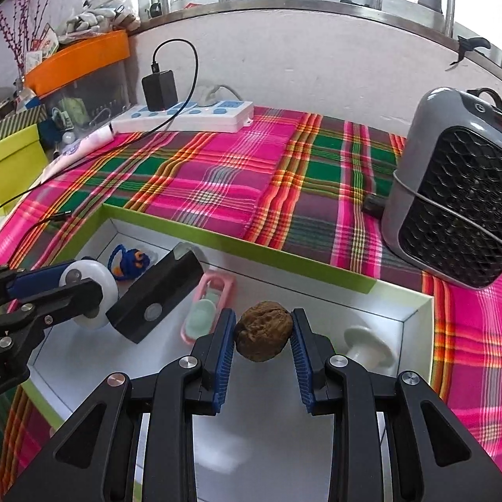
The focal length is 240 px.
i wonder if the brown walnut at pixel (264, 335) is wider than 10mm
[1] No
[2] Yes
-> 2
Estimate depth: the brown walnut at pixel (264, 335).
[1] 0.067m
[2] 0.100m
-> 2
